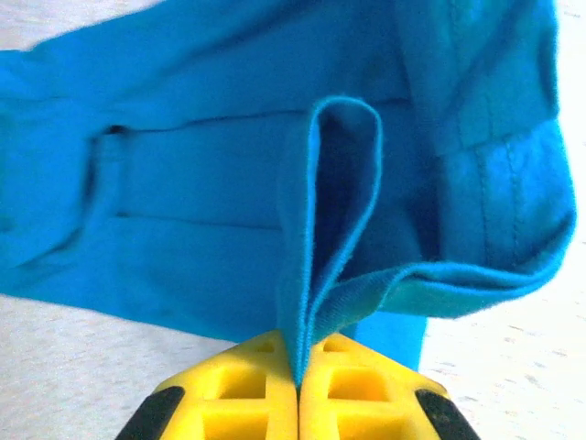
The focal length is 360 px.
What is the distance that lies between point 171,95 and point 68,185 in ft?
0.476

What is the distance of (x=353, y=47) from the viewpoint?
8.26 inches

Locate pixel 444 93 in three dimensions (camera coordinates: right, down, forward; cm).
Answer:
(6.7, -5.6, 15.7)

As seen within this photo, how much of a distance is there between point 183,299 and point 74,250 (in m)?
0.137

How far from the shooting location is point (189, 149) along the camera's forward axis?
269mm

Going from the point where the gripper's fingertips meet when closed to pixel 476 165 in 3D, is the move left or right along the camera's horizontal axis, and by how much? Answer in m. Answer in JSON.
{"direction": "right", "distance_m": 0.080}

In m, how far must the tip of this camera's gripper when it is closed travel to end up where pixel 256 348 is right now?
0.018

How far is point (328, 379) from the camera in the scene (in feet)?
0.224

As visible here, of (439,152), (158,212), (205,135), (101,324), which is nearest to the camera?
(439,152)

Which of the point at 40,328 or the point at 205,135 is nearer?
the point at 205,135

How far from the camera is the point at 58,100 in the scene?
34.0 cm

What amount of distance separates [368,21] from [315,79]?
4.4 cm

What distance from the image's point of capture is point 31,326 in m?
0.375

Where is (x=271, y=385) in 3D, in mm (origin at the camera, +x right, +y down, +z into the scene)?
(-4, 30, 65)

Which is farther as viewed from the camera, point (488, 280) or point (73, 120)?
point (73, 120)

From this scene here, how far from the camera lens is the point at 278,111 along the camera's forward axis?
23.2 centimetres

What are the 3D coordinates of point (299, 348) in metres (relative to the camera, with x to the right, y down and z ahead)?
(0.001, 0.027, 0.075)

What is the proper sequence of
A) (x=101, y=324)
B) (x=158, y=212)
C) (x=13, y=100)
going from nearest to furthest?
(x=158, y=212) → (x=101, y=324) → (x=13, y=100)

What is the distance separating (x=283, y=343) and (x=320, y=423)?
0.028 metres

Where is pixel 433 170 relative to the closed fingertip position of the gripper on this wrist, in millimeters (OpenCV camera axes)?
(68, -59, 82)

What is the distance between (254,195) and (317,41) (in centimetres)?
10.5

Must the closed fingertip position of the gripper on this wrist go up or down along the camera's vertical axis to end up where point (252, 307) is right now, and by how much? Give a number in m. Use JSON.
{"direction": "down", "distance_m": 0.025}

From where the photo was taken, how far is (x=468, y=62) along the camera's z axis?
15.2 cm

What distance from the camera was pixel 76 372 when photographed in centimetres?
34.0

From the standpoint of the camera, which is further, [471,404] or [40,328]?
[40,328]

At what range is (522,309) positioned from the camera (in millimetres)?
174

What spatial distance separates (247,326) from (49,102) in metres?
0.298
